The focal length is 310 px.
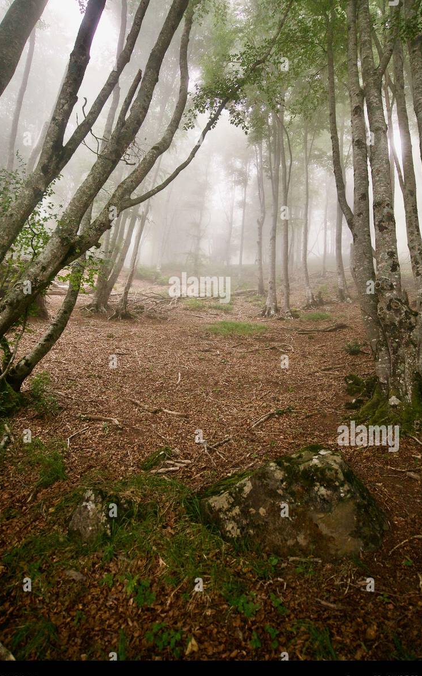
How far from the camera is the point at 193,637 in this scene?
2460 millimetres

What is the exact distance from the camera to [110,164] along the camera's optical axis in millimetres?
4878

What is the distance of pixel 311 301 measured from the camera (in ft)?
54.4

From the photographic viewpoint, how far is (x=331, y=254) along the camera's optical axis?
48310mm

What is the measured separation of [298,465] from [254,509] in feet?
2.20

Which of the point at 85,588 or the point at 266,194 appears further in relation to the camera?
the point at 266,194

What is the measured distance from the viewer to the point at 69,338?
9.06 m

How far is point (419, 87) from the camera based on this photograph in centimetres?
624

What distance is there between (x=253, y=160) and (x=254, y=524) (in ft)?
104

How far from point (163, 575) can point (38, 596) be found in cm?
103

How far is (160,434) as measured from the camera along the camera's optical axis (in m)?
5.04

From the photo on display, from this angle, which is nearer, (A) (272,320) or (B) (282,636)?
(B) (282,636)

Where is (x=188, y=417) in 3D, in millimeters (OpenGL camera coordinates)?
(-414, -1390, -5608)

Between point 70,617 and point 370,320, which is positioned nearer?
point 70,617

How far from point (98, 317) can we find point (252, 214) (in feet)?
131

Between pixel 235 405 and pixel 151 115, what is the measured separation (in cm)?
2722

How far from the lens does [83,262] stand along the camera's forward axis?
514 centimetres

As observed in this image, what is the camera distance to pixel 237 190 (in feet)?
143

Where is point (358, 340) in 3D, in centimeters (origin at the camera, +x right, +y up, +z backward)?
(443, -2, -950)

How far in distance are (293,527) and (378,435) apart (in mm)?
2280

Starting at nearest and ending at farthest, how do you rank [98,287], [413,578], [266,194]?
[413,578], [98,287], [266,194]

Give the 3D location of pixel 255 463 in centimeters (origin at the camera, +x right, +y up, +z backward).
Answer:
(59, -166, -432)
